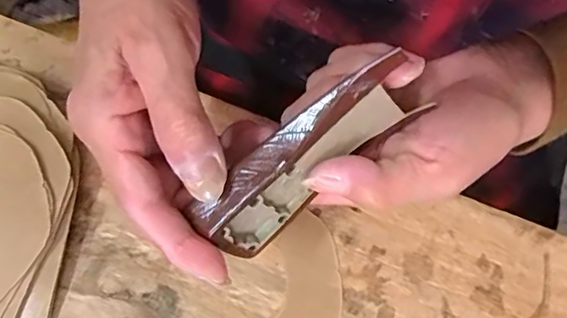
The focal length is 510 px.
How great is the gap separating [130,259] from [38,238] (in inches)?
1.92

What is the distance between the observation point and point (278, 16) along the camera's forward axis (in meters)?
0.264

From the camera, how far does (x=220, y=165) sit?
0.673 feet

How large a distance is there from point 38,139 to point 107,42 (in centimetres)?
11.8

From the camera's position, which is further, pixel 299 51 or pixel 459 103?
pixel 299 51

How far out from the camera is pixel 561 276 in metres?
0.286

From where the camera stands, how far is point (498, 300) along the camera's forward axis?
0.281 meters

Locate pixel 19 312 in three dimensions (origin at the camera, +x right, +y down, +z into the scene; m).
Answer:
(-0.138, 0.080, 0.267)

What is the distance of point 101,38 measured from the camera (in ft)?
0.645

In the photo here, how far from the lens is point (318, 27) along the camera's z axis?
256 millimetres

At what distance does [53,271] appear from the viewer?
0.900ft

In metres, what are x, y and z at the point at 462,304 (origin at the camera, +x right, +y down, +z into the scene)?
(0.098, 0.080, 0.280)

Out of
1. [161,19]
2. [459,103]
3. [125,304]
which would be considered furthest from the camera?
[125,304]

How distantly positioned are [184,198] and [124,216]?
91 mm

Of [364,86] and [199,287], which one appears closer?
[364,86]

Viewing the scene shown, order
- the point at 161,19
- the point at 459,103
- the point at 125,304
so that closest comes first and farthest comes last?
1. the point at 161,19
2. the point at 459,103
3. the point at 125,304

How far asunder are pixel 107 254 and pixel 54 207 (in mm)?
38

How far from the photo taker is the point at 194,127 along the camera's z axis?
196 millimetres

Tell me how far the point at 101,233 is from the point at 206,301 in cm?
7.2

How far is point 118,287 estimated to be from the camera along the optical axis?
11.06 inches

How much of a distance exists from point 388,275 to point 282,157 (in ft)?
0.383

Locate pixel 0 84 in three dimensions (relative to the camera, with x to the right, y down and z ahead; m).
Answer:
(-0.163, -0.043, 0.294)

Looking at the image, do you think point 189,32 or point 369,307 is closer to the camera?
point 189,32
